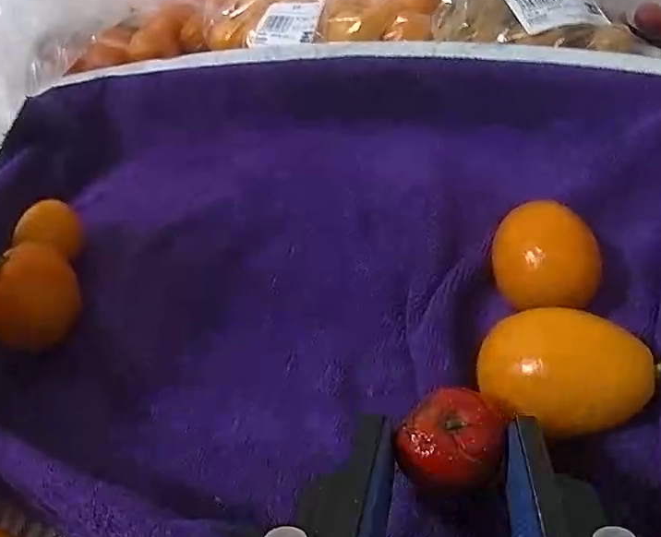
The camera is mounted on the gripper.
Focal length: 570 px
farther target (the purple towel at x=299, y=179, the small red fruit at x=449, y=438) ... the purple towel
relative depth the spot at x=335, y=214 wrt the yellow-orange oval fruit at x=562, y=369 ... 0.10 meters
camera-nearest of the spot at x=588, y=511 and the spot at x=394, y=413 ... the spot at x=588, y=511
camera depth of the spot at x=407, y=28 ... 0.29 meters
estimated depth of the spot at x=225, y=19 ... 0.37 meters
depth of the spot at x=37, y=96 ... 0.28 meters
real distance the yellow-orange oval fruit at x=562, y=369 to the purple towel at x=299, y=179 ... 0.15 meters
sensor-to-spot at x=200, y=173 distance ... 0.27 meters
